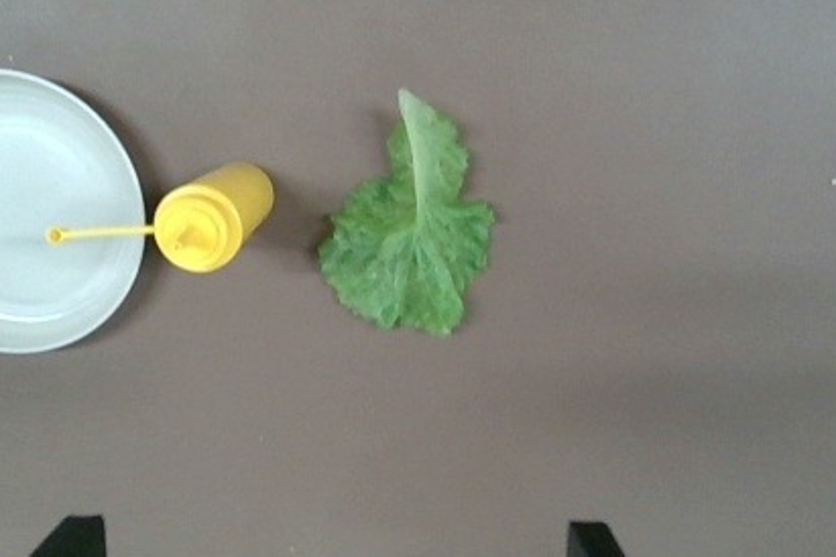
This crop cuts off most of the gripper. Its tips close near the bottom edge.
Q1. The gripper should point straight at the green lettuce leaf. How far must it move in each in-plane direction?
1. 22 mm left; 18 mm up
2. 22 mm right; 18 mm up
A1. 2.

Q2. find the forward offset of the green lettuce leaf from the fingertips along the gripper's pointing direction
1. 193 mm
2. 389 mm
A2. 2.

